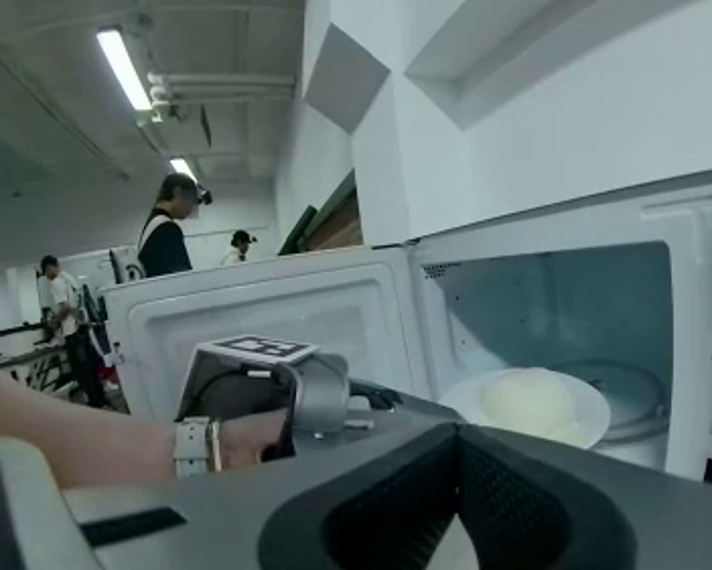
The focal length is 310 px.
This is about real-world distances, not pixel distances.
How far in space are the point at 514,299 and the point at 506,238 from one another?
0.27 meters

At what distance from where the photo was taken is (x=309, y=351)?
214 mm

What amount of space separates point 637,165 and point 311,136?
224.7cm

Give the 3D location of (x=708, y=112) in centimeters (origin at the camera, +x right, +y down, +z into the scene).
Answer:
(45.6, -25.1, 19.8)

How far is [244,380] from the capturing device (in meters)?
0.19

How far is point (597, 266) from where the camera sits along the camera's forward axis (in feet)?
1.20

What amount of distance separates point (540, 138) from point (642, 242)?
529mm

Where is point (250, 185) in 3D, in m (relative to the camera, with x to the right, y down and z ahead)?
(-2.011, -1.798, 5.789)

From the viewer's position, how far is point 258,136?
14.705 feet

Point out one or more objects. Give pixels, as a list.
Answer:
- plate (587, 416)

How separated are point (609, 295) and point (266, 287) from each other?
47.0cm

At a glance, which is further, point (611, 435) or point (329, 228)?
point (329, 228)

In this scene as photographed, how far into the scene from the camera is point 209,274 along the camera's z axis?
0.34m

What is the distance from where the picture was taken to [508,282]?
44.0cm

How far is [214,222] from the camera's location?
18.732 ft

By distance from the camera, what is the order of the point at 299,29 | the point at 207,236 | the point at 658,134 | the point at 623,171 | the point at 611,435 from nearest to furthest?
the point at 611,435 < the point at 658,134 < the point at 623,171 < the point at 299,29 < the point at 207,236

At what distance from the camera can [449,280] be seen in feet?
1.27

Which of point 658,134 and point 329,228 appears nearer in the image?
point 658,134
